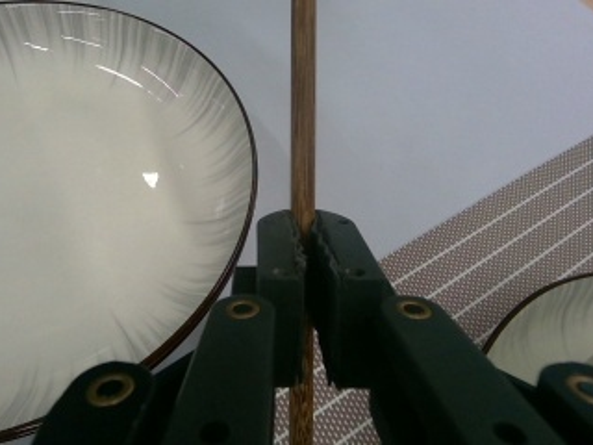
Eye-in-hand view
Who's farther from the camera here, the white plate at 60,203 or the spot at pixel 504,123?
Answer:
The spot at pixel 504,123.
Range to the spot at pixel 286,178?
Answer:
0.200 m.
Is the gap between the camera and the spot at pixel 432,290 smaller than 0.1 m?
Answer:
No.
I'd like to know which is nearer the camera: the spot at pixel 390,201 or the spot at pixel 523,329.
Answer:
The spot at pixel 523,329.
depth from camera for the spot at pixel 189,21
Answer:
0.243 m.
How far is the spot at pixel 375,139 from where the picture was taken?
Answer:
0.222 m.
